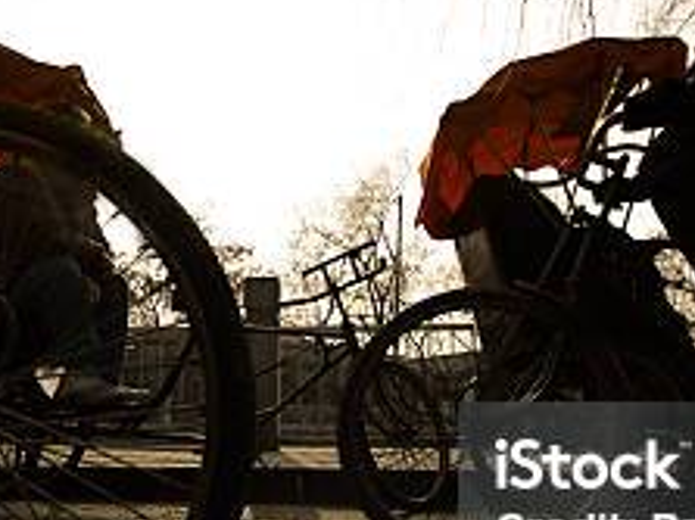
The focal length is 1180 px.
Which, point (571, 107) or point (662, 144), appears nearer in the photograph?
point (662, 144)

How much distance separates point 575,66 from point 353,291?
193 cm

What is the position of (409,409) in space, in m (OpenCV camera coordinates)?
(0.23, 0.56, 4.44)

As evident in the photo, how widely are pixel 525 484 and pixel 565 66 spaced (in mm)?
3826

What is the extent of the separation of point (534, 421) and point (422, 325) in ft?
1.63

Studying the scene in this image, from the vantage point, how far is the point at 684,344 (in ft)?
12.4

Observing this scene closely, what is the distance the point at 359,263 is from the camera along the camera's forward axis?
23.4ft

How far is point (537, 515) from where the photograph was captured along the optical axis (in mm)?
4035

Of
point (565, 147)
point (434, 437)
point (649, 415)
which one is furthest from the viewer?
point (565, 147)

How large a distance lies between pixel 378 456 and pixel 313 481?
241 cm

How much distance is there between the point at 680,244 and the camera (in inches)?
154

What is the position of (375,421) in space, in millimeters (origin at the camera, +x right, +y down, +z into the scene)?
(100, 593, 4313)

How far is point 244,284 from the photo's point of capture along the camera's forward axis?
9.03 metres

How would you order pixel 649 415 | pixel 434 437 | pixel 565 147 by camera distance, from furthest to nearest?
pixel 565 147
pixel 434 437
pixel 649 415

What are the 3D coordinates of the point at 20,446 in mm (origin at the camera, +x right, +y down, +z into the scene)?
(-537, 307, 1908)

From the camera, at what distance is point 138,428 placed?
2226mm

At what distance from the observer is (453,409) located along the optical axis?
173 inches

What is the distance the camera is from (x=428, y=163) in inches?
290

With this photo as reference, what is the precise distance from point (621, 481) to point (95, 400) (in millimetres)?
1982

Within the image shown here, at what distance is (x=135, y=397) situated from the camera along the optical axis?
2.74 metres

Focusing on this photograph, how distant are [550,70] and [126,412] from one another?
5.67 m

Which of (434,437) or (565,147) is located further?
(565,147)
